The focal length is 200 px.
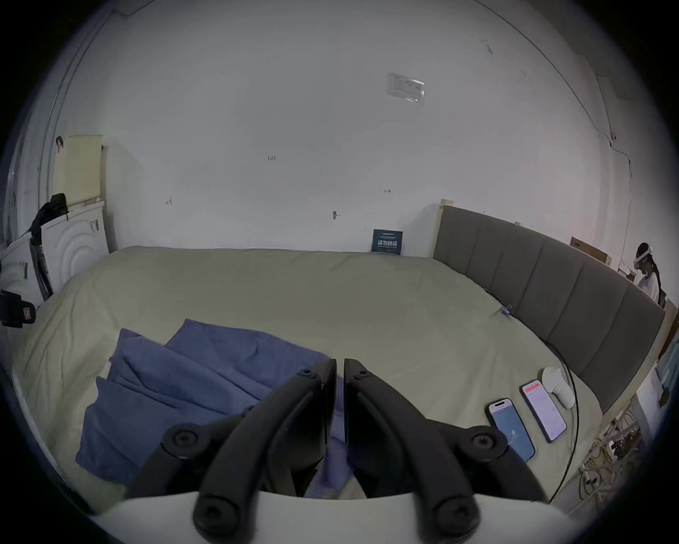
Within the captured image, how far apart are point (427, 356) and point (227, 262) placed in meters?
0.797

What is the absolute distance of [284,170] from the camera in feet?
2.911

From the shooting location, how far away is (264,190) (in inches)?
35.83

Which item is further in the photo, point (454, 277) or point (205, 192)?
point (205, 192)

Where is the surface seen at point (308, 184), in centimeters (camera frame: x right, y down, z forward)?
(-15.7, -43.8, 93.2)

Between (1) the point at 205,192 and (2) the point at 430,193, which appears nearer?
(1) the point at 205,192

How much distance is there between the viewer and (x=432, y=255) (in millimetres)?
1105

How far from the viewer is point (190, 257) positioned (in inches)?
31.09

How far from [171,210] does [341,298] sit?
3.587 ft

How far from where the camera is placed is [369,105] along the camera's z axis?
0.791 metres

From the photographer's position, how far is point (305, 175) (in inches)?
35.92

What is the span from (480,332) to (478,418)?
25.6 cm

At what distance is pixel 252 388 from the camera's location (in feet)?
0.898

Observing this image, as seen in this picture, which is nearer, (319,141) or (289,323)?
(289,323)

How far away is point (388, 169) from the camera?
947 mm

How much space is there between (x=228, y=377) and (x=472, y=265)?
89.9cm

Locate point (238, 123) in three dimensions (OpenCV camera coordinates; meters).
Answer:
(-0.508, -0.745, 0.743)

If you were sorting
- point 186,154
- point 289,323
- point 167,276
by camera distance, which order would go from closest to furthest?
point 289,323, point 167,276, point 186,154

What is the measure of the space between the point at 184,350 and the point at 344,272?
587 millimetres

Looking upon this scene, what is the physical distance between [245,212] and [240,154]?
306 mm

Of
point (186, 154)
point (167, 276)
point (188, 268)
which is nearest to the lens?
point (167, 276)

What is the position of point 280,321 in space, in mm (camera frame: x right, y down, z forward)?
(-141, 116, 458)

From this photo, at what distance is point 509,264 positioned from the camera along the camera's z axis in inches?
21.10
